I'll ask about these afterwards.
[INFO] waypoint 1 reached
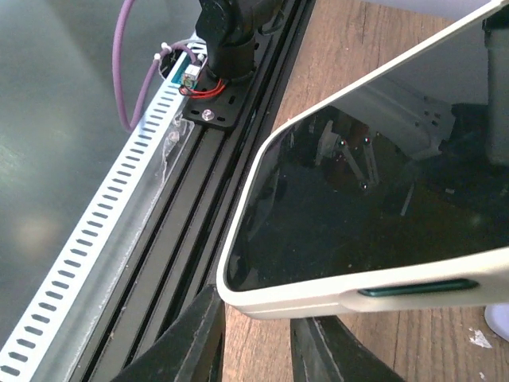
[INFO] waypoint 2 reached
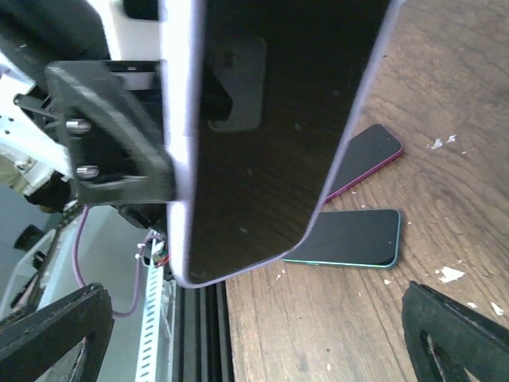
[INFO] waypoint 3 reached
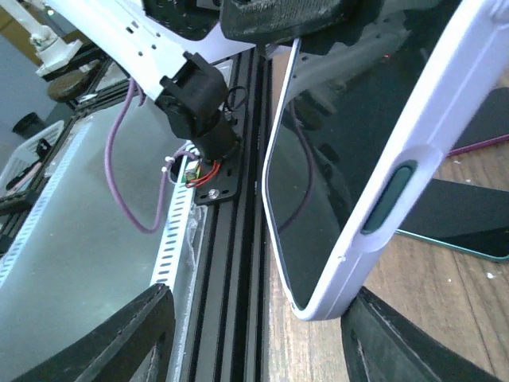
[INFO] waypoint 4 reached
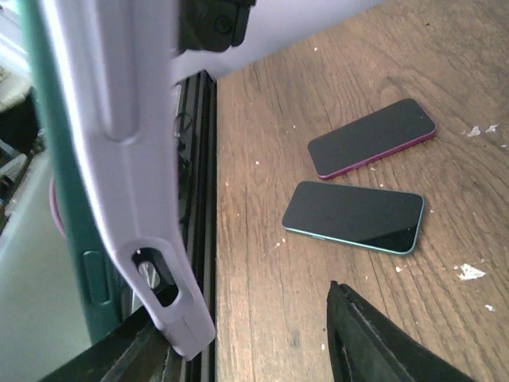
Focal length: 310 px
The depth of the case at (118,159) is forty-three millimetres.
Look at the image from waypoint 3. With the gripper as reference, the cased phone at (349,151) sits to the right.
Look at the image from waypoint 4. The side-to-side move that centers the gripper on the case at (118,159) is twenty millimetres to the left.
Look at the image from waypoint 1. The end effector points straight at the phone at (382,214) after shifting twenty-seven millimetres to the right and thirty-eight millimetres up.
